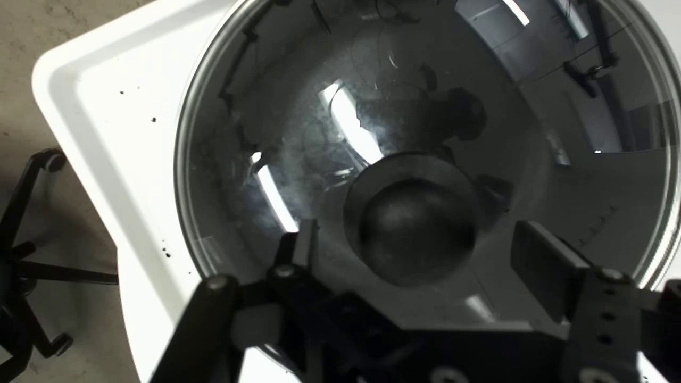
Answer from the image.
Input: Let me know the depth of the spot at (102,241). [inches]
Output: approx. 54.8 in
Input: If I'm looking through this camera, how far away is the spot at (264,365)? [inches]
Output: approx. 16.0 in
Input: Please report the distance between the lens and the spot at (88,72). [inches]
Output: approx. 13.7 in
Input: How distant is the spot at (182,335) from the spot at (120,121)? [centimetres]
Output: approx. 34.1 cm
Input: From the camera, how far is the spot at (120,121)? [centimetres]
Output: approx. 36.7 cm
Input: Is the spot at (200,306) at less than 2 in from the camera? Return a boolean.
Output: false
